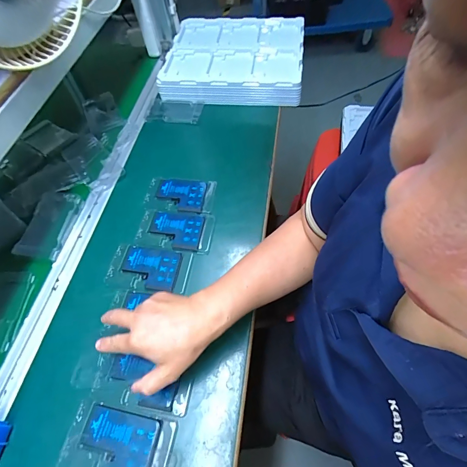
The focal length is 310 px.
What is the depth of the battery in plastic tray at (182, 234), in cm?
52.7
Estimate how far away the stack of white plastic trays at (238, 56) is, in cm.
73.7
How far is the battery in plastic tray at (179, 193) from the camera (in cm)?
56.3
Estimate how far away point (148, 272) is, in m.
0.489
